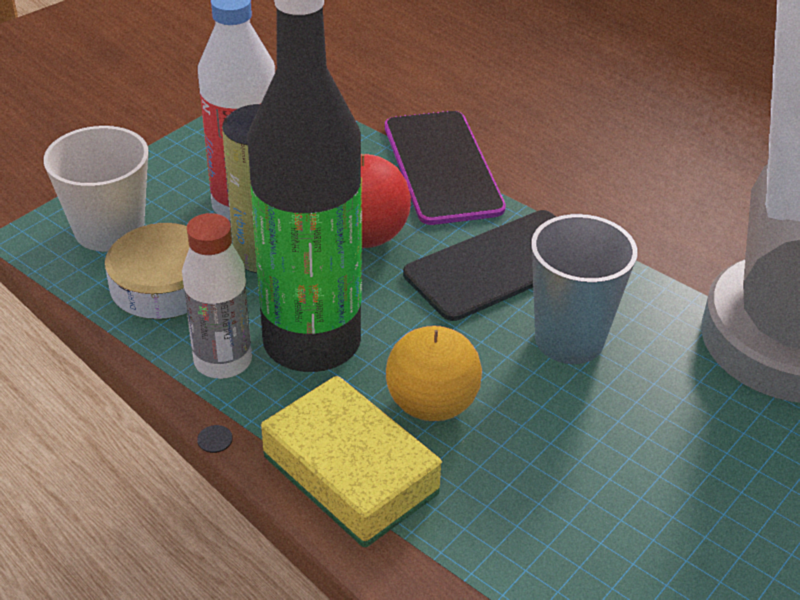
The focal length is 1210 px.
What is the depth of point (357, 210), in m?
0.832
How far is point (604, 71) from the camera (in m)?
1.231
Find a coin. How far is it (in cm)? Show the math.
Location: (214, 439)
Endpoints: (197, 439), (232, 439)
Size in pixels = 232 - 197 = 35 px
True size ≈ 2.5 cm
Depth = focal length · true size / size in pixels = 1210 · 2.5 / 35 = 86.4 cm
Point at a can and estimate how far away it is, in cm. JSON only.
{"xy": [149, 271], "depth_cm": 93.1}
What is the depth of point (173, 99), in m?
1.175
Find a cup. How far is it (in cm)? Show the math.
Location: (103, 201)
Endpoints: (84, 128), (128, 231)
Size in pixels = √((128 - 84)² + (231 - 128)²) = 112 px
True size ≈ 9.4 cm
Depth = focal length · true size / size in pixels = 1210 · 9.4 / 112 = 101.6 cm
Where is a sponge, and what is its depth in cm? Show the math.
Location: (351, 460)
Endpoints: (292, 403), (412, 513)
Size in pixels = √((412 - 292)² + (513 - 403)²) = 163 px
True size ≈ 11.2 cm
Depth = focal length · true size / size in pixels = 1210 · 11.2 / 163 = 83.1 cm
